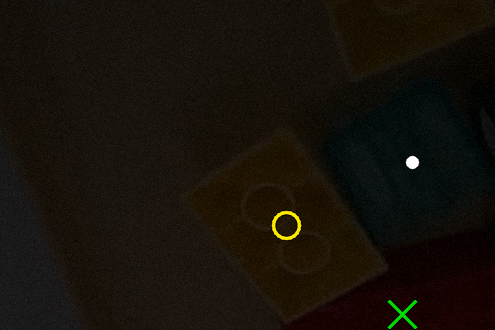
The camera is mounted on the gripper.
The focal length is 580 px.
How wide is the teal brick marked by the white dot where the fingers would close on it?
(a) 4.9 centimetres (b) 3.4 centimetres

b

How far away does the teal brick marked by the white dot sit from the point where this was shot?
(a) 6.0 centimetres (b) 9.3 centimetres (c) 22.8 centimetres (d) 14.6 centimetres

d

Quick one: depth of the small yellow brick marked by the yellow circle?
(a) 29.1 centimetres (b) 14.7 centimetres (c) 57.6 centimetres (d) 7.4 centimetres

b

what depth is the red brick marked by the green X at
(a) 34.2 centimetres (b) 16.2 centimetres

b

